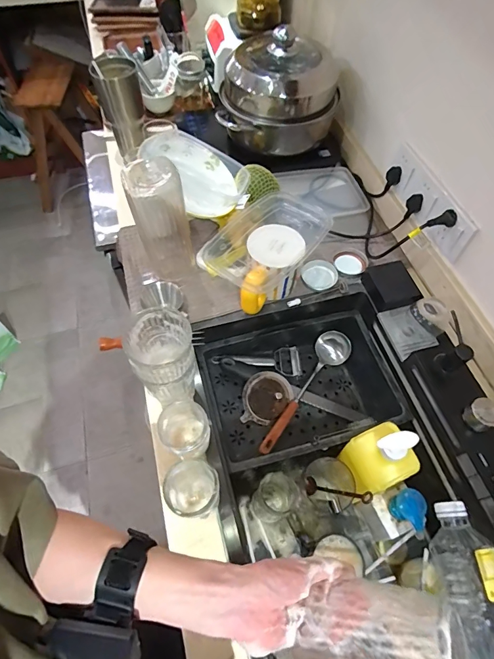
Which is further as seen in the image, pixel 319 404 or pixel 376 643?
pixel 319 404

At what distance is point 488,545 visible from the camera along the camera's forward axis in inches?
19.43

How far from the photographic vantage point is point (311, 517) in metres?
0.69

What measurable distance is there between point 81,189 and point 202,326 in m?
1.85

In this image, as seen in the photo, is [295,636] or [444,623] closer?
[444,623]

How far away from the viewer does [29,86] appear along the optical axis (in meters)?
1.68

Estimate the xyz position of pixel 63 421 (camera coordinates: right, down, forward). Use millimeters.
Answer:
(-646, 322, 1330)

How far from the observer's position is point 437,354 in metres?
0.61

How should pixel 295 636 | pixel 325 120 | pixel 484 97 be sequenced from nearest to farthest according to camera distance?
pixel 295 636 < pixel 484 97 < pixel 325 120

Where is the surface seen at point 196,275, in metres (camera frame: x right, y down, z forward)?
(-0.093, -0.100, 0.698)

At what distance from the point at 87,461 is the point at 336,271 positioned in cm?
107.0

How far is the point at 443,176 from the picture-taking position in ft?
2.45

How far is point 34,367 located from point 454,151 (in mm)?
1509

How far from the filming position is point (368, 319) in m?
0.75

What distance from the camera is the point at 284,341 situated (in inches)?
29.87

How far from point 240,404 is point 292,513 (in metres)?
0.23

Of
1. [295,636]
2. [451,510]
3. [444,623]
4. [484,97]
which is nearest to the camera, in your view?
[444,623]

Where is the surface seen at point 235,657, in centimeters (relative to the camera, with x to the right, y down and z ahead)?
(-1.4, 39.0, 45.0)

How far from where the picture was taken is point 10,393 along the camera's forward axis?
1.41 m

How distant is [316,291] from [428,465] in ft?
1.16

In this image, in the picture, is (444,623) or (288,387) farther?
(288,387)

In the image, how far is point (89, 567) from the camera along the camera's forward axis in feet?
1.05

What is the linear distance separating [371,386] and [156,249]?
494 mm
